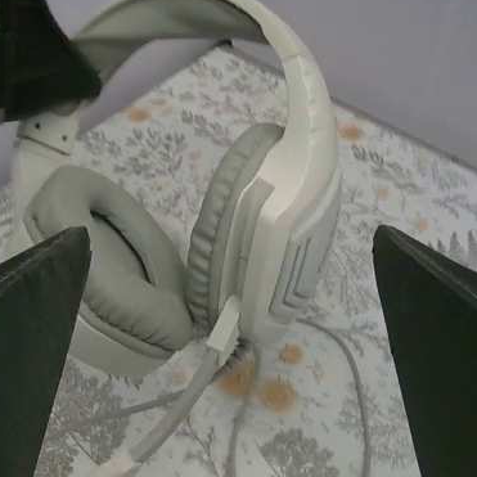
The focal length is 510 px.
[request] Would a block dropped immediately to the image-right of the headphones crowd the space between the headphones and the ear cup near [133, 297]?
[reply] No.
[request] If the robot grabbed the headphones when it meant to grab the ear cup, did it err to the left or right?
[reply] Right.
